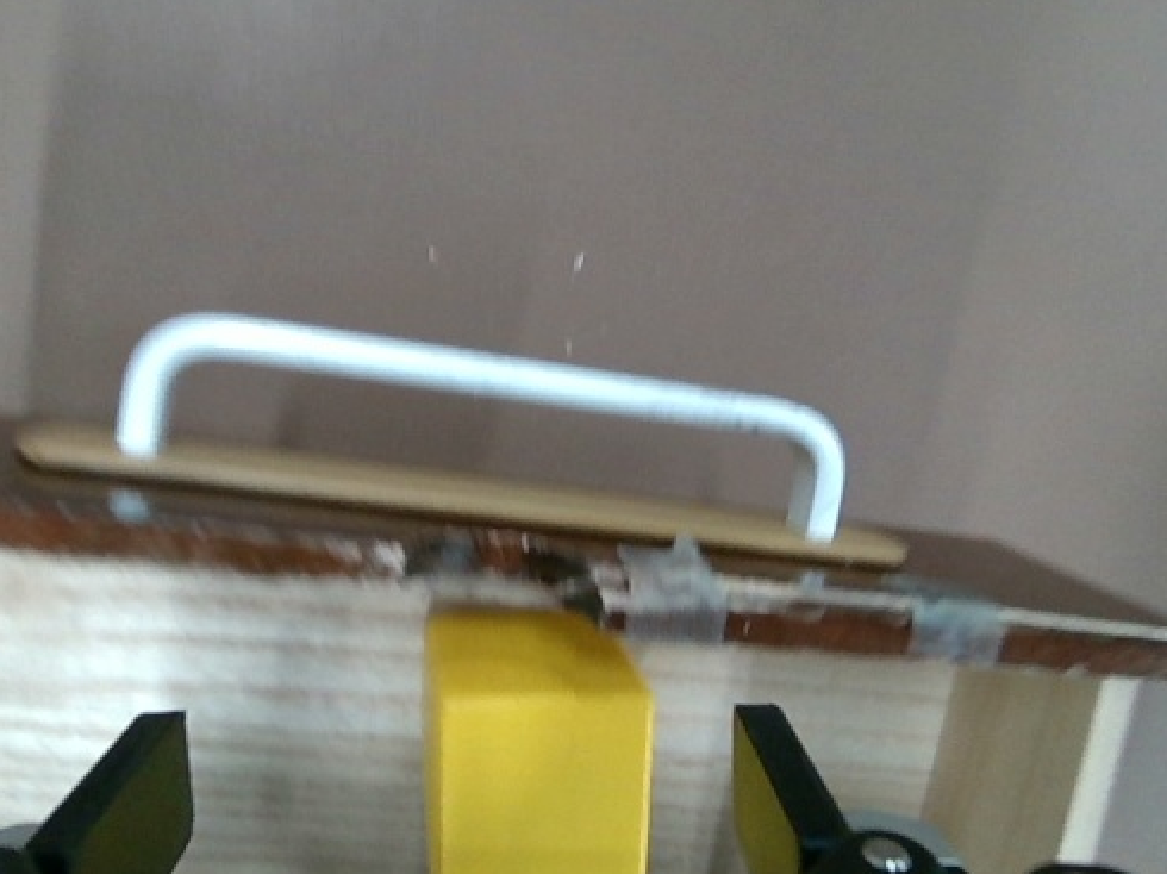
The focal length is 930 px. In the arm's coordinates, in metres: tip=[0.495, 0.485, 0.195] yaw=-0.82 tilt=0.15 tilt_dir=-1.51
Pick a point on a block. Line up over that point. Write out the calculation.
Block: at (539, 753)
Going straight down, the gripper lands at: (432, 441)
Offset right in the image ≈ 0.016 m
Offset up in the image ≈ -0.023 m
Image right, in the arm's axes = (cos(yaw), sin(yaw)) = (cos(-0.82), sin(-0.82)) = (0.682, -0.731)
Image up, in the arm's axes = (-sin(yaw), cos(yaw)) = (0.731, 0.682)
Move = offset right · image right + offset up · image up = 0.016 · (0.682, -0.731) + (-0.023) · (0.731, 0.682) = (-0.006, -0.027) m
Goal = tip + move = (0.495, 0.485) + (-0.006, -0.027) = (0.489, 0.458) m
Distance to move = √((-0.006)² + (-0.027)²) = 0.028 m
Lined up already (within 0.02 m)? 0.028 ≥ 0.02, so no
